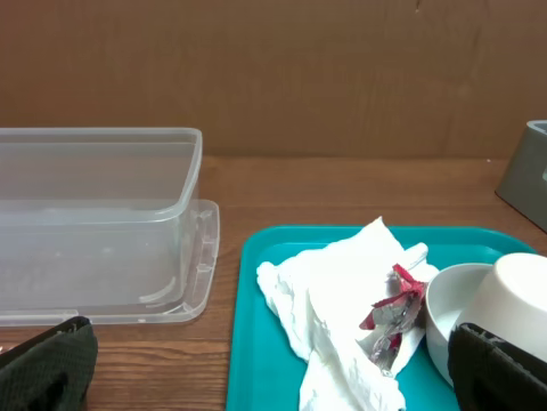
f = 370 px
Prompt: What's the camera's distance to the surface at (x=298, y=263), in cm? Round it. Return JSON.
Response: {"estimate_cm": 35}

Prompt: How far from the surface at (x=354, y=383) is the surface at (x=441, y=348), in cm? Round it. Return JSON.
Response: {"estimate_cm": 8}

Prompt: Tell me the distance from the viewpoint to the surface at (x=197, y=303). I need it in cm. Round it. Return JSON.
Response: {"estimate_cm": 32}

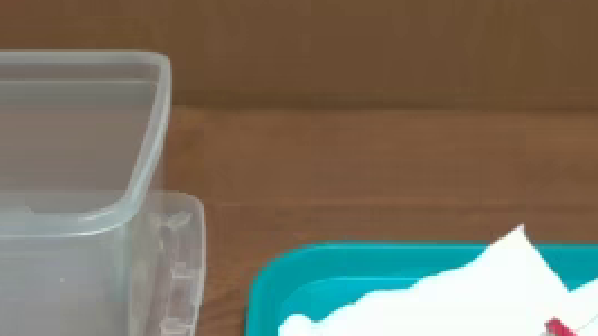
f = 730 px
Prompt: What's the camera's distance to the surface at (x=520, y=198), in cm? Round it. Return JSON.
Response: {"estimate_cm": 49}

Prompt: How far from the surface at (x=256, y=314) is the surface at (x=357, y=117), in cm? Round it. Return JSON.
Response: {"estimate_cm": 28}

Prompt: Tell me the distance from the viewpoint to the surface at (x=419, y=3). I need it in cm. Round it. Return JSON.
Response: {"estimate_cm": 58}

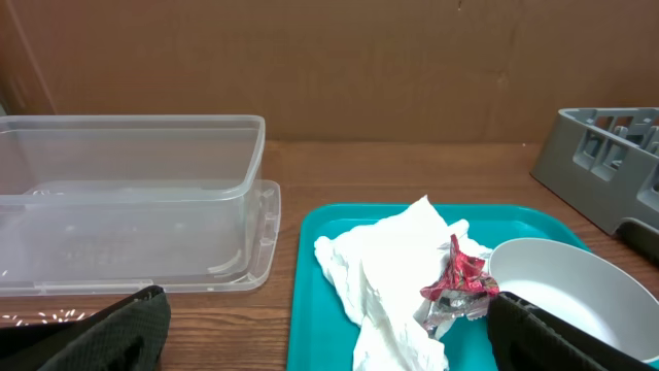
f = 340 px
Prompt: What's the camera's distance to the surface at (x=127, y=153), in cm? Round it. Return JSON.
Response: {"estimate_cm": 41}

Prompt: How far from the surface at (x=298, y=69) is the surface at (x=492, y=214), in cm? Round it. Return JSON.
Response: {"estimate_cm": 37}

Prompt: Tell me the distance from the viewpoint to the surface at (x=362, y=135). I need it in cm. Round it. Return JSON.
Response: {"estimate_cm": 61}

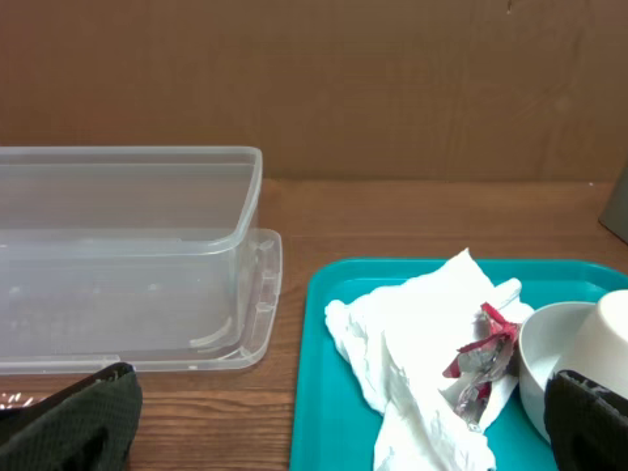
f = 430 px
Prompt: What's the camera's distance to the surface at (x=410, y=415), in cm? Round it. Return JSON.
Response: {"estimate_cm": 25}

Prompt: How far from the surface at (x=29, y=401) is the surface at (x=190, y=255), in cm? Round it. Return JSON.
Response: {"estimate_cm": 15}

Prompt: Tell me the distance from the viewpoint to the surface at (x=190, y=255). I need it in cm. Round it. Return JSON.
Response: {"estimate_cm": 26}

